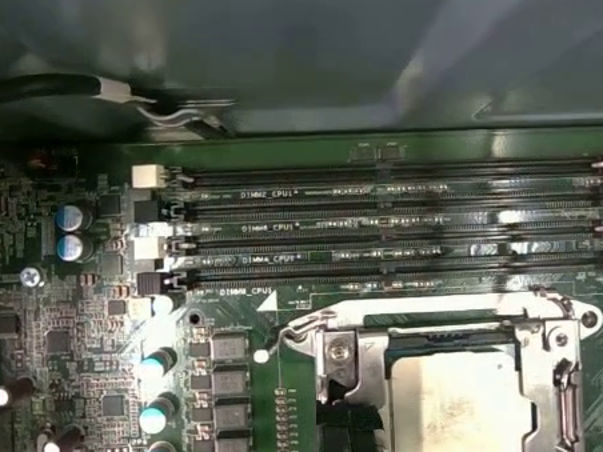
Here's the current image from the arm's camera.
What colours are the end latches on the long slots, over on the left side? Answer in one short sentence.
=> They are white and black.
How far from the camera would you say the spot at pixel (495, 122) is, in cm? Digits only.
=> 16.7
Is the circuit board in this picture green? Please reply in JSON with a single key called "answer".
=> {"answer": "yes"}
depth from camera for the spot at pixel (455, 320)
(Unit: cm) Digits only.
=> 16.7
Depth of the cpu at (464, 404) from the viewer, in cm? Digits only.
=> 16.0
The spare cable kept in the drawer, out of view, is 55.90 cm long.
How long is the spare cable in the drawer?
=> 55.90 cm
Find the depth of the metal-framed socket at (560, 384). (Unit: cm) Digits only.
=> 16.4
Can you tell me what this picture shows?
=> It shows a green computer motherboard with a row of long memory slots above a processor held in a metal frame, next to a plain grey surface.
